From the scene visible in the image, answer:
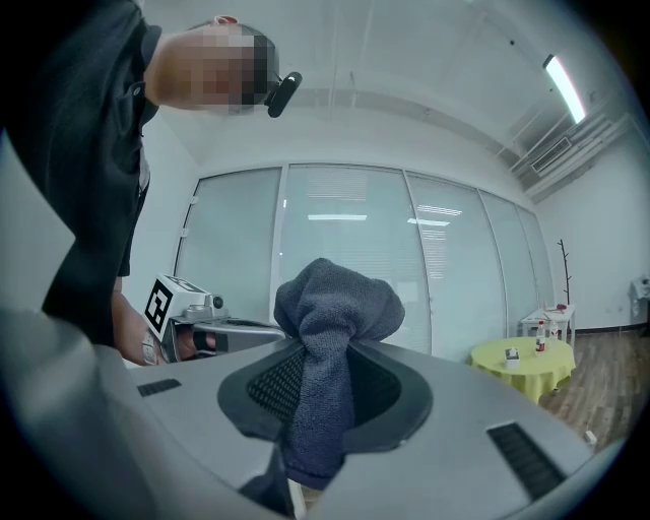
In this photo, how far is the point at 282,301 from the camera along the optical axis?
11.1 centimetres

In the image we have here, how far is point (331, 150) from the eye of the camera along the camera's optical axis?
1.27 metres

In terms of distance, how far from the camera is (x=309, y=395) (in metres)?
0.08

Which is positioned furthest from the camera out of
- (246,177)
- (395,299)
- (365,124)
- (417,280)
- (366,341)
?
(365,124)

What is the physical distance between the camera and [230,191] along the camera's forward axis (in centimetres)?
116.5

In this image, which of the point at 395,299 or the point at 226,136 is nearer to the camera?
the point at 395,299

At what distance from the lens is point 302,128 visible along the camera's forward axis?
4.446 ft

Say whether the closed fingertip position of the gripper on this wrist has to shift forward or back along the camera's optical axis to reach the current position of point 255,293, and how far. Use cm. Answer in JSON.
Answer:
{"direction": "forward", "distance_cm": 86.8}

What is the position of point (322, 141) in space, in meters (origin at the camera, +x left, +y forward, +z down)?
(0.036, 1.304, -1.181)

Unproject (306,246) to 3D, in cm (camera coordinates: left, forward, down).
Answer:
(13.9, 106.4, -9.9)

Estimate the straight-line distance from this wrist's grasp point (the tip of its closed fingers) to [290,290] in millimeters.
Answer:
36

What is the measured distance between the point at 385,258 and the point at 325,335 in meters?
1.05

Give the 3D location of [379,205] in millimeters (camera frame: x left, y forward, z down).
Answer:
(-427, 1157, -440)

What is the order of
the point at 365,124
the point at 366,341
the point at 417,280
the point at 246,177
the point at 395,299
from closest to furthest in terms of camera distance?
the point at 366,341 → the point at 395,299 → the point at 417,280 → the point at 246,177 → the point at 365,124

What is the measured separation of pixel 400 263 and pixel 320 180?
923mm

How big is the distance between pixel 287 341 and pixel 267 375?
0.116 ft

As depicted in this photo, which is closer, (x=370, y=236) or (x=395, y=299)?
(x=395, y=299)

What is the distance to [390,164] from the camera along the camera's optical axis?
1262 millimetres

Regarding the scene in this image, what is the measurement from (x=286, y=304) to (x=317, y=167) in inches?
55.87

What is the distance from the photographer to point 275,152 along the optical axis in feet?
4.12

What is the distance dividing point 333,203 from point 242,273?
855mm

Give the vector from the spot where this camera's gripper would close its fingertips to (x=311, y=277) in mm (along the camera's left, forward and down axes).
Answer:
(3, 0, -41)

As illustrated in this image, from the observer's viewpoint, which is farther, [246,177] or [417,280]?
[246,177]

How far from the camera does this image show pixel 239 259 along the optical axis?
102.8 centimetres

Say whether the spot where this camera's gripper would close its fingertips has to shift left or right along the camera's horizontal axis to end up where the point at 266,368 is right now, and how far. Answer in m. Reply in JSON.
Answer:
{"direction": "left", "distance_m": 0.021}

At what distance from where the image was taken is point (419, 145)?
136.5 centimetres

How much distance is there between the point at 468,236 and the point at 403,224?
731mm
